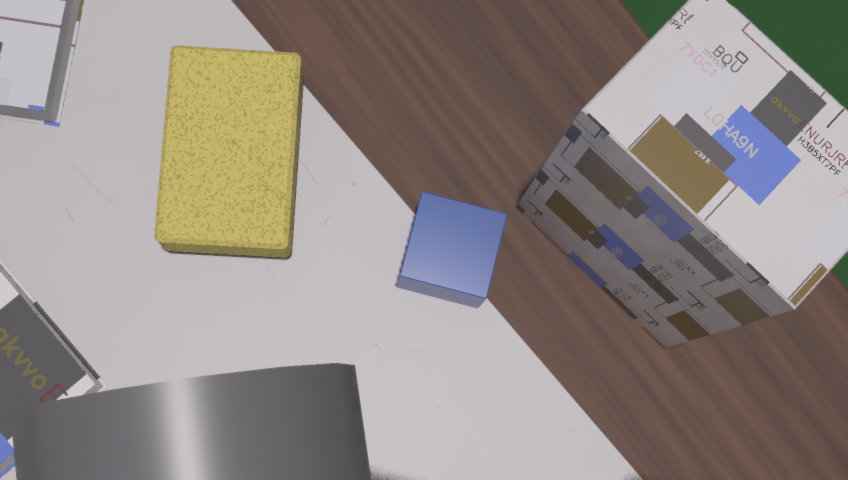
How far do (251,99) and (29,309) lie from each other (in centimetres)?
13.2

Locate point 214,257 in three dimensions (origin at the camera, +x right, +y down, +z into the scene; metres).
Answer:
(-0.096, 0.008, 0.549)

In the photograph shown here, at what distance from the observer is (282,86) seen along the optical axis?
529 mm

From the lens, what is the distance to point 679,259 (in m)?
0.44

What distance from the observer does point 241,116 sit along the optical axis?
1.724 feet

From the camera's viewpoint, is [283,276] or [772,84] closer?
[772,84]

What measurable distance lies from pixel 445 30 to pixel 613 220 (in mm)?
159

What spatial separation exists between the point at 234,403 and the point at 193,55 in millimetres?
333

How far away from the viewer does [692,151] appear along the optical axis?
1.291 ft

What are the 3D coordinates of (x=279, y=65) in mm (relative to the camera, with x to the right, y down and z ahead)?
(-64, -78, 530)

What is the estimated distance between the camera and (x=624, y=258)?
1.605 feet

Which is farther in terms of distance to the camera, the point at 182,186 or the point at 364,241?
the point at 364,241

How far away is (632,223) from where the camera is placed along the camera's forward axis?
44.6 centimetres

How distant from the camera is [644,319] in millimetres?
540

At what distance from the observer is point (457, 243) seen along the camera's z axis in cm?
51.6

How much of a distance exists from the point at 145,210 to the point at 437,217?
13.8 cm

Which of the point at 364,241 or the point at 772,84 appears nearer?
the point at 772,84

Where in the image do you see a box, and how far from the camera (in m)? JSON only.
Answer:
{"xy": [701, 180], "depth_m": 0.392}
